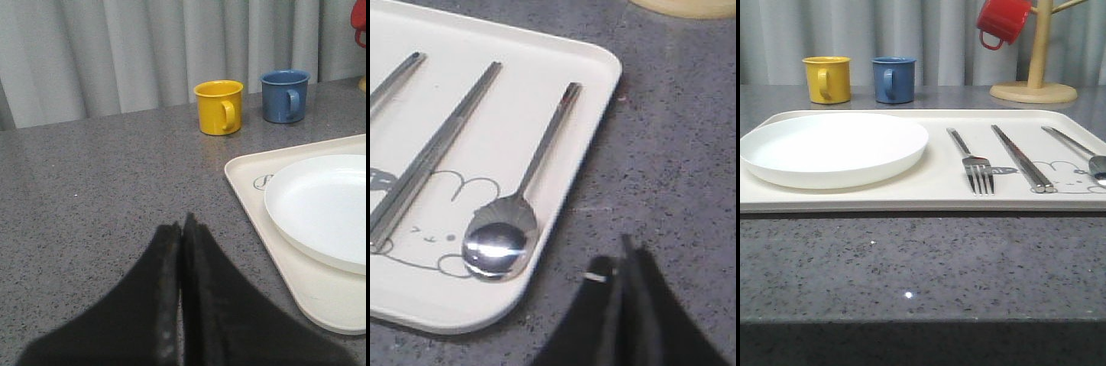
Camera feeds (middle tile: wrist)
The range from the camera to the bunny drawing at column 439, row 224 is 33.4 cm.
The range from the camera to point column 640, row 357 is 8.1 cm.
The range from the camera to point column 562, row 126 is 39.9 cm.
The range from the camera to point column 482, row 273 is 30.8 cm.
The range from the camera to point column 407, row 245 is 32.3 cm.
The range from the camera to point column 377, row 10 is 49.4 cm.
